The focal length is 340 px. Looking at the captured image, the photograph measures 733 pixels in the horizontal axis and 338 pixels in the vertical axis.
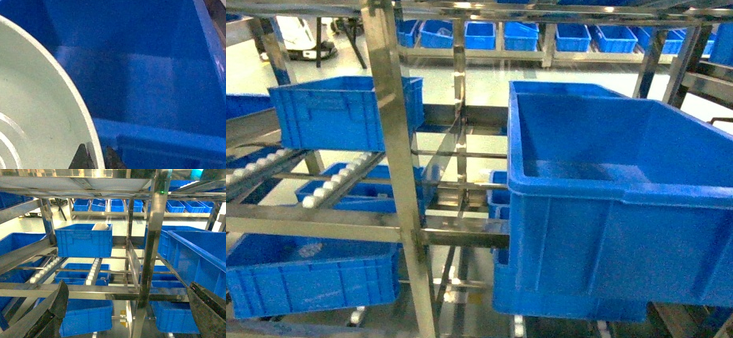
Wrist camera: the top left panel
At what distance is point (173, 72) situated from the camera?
718mm

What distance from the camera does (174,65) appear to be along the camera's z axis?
720 mm

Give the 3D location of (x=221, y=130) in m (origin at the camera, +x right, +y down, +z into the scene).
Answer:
(0.106, 0.046, 0.351)

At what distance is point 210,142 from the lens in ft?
0.96

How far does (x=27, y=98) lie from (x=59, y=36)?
0.67m

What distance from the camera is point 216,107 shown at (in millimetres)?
381

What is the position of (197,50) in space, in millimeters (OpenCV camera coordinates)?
(126, -52, 528)

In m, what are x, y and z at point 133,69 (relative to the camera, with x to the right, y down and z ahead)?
(0.041, -0.033, 0.727)

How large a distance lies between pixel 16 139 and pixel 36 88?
23mm

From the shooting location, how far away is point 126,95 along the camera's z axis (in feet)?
2.12

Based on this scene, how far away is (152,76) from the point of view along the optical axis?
70.9 centimetres

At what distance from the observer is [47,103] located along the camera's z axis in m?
0.12

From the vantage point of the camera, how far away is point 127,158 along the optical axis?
0.32m

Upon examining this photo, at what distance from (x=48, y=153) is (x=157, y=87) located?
572mm

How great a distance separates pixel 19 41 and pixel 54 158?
48 millimetres

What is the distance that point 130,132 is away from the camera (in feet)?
0.96
